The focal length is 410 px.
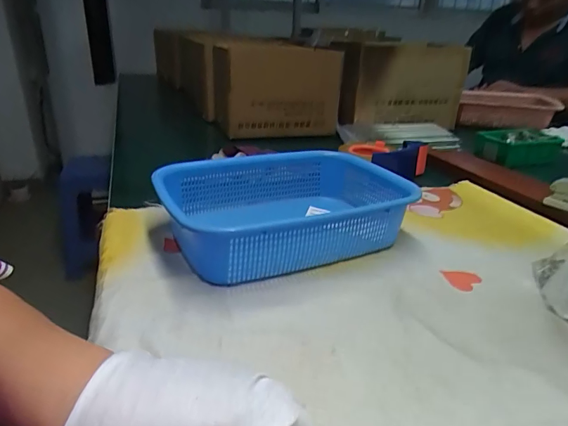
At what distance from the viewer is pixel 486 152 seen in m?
0.867

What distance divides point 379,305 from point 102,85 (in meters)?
2.073

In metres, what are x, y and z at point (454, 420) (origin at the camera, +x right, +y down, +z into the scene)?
(0.116, 0.141, 0.283)

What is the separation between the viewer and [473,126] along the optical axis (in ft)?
3.740

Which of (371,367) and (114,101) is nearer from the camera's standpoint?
(371,367)

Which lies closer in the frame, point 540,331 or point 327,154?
point 540,331

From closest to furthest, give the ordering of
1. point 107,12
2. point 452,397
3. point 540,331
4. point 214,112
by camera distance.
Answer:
point 452,397
point 540,331
point 214,112
point 107,12

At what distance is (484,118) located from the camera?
1178 mm

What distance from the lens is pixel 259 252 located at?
40.4 cm

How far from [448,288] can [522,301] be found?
0.069 metres

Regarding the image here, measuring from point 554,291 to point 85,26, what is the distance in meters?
2.202

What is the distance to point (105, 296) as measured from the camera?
394 mm

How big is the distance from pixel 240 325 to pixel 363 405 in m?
0.122

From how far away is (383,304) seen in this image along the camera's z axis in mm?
391

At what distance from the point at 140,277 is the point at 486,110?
3.667ft

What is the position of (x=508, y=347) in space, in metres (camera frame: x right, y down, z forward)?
(0.189, 0.113, 0.349)

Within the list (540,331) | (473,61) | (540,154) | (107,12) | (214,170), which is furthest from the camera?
(107,12)

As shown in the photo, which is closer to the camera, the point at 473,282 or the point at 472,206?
the point at 473,282

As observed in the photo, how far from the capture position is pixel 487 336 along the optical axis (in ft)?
1.188

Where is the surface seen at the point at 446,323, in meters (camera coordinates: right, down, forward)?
(0.146, 0.099, 0.371)

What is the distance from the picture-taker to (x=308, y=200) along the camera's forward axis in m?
0.629

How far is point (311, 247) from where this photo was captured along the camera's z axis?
0.431m

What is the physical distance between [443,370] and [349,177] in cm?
33.3
